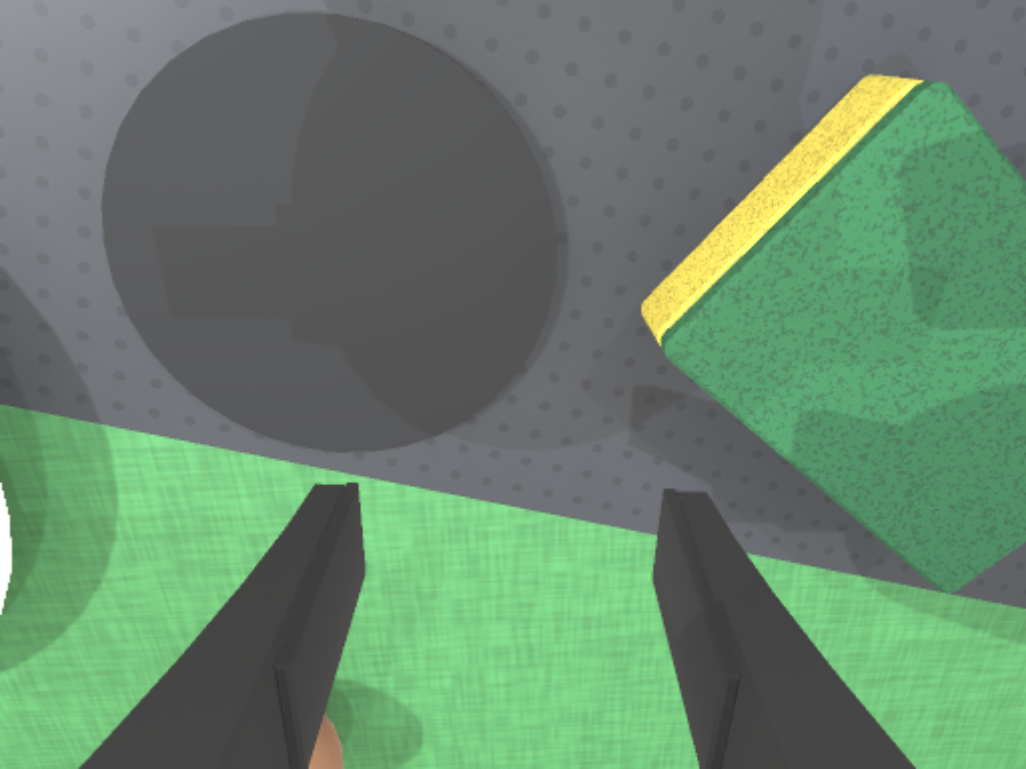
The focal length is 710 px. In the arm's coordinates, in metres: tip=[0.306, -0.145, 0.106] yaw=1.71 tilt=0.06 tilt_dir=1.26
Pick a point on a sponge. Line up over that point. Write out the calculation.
Sponge: pixel (876, 323)
Spot straight below the gripper: (497, 339)
Error right in the picture ≈ 0.079 m
Error up in the picture ≈ 0.013 m
Picture right, in the arm's axes = (cos(yaw), sin(yaw)) = (cos(1.71), sin(1.71)) = (-0.139, 0.990)
Picture up, in the arm's axes = (-sin(yaw), cos(yaw)) = (-0.990, -0.139)
Move = error right · picture right + error up · picture up = 0.079 · (-0.139, 0.990) + 0.013 · (-0.990, -0.139) = (-0.024, 0.076) m
New position = tip + move = (0.306, -0.145) + (-0.024, 0.076) = (0.282, -0.069) m
Length of the move = √((-0.024)² + 0.076²) = 0.080 m
Lined up before the move (within 0.02 m)? 0.080 ≥ 0.02, so no
